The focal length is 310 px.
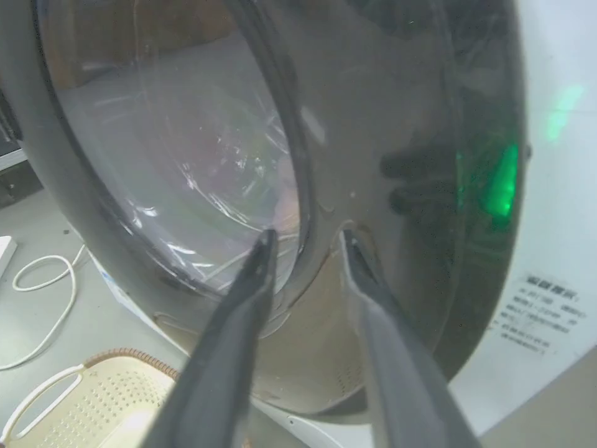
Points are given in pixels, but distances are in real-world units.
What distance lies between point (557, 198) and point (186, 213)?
0.333m

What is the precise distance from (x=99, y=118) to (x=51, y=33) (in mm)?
85

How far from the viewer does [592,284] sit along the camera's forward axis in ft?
0.398

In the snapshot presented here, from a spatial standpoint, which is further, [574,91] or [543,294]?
[543,294]

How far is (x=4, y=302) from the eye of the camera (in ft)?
2.229

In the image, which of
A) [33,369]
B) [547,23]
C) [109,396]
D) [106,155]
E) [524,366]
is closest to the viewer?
[547,23]

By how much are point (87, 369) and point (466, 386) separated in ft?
1.600

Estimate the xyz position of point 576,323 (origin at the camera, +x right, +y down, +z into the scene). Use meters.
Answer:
(0.127, 0.046, 0.134)

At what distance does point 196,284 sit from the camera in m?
0.334

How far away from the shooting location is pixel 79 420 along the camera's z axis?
17.50 inches

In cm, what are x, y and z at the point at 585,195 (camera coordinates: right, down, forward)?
(10.6, -1.1, 10.8)

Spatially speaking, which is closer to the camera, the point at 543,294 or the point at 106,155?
the point at 543,294

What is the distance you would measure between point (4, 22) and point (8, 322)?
2.202ft

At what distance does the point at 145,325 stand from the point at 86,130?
463 mm

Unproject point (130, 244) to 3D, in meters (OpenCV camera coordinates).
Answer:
(-0.199, 0.024, 0.358)

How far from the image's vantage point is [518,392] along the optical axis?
0.570 ft

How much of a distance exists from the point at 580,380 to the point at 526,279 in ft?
2.290

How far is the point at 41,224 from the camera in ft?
2.935

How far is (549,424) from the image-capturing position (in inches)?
20.43

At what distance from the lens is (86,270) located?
0.760 meters

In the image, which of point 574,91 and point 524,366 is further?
point 524,366

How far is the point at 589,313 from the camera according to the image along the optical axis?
0.128 meters

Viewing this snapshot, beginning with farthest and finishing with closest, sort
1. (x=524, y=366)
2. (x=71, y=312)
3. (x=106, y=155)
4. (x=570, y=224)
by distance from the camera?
(x=71, y=312) → (x=106, y=155) → (x=524, y=366) → (x=570, y=224)
